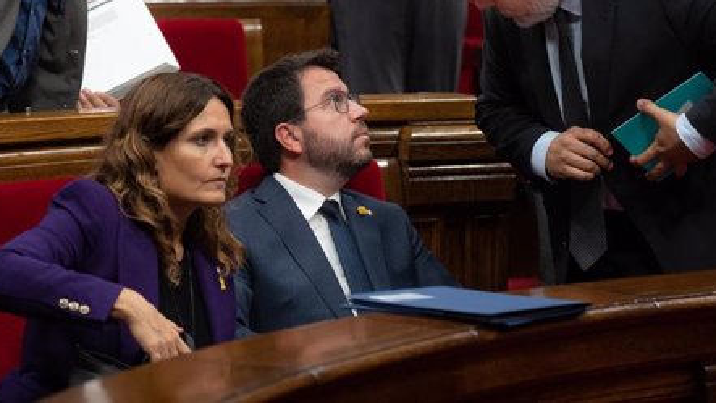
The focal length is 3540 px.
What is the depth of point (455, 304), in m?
4.11
